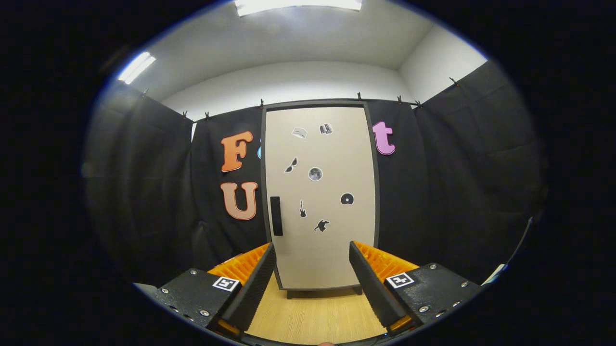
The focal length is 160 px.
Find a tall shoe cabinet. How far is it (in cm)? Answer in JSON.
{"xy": [319, 197], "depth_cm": 49.3}
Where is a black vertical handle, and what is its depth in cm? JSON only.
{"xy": [276, 215], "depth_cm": 47.7}
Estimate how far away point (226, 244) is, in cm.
98.4
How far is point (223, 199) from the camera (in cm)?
100.8
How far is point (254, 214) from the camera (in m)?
0.992
